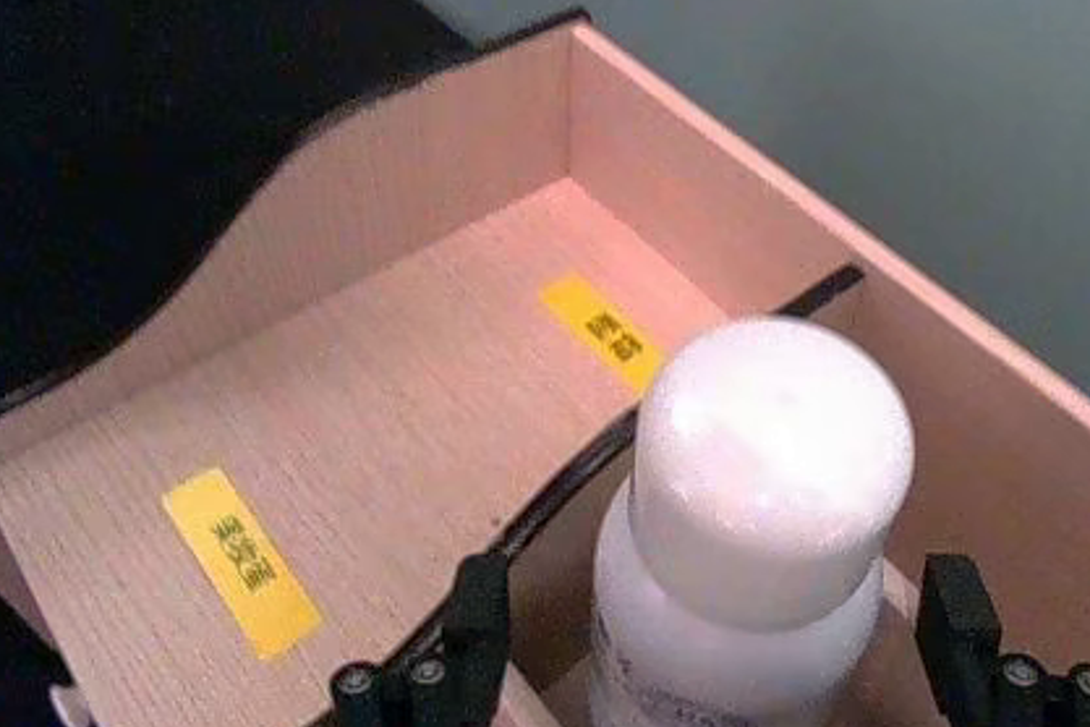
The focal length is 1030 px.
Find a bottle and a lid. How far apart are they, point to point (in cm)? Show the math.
Bottle: pixel (746, 524), depth ≈ 12.1 cm
Lid: pixel (775, 432), depth ≈ 12.6 cm
Difference across the image ≈ 1.1 cm
Depth difference = 12.6 - 12.1 = 0.5 cm
Straight-line distance = √(difference across the image² + depth difference²) = √(1.1² + 0.5²) = 1.2 cm
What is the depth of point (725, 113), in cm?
40.0
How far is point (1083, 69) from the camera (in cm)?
27.6
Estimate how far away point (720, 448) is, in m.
0.12
